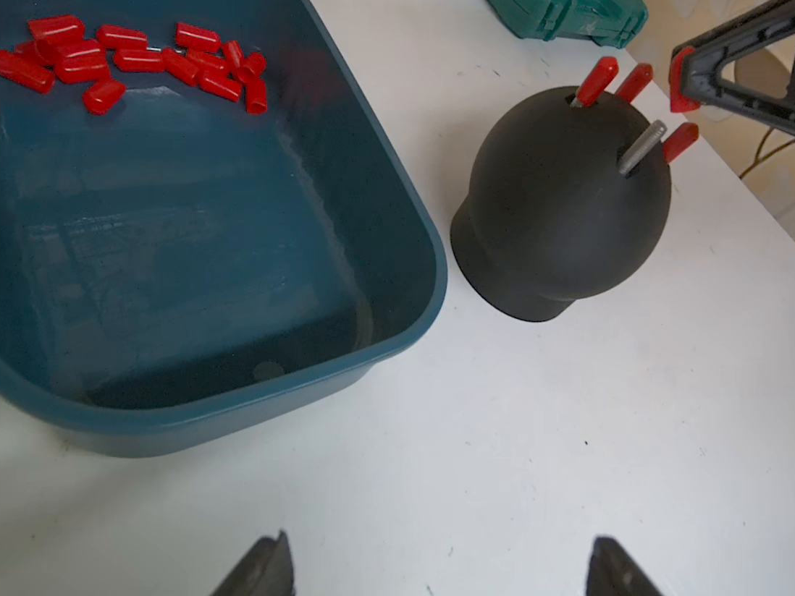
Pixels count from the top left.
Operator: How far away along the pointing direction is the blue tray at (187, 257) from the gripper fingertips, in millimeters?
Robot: approximately 152 mm
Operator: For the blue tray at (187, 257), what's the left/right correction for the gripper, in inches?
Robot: 4.8 in left
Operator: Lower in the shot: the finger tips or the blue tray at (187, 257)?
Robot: the finger tips
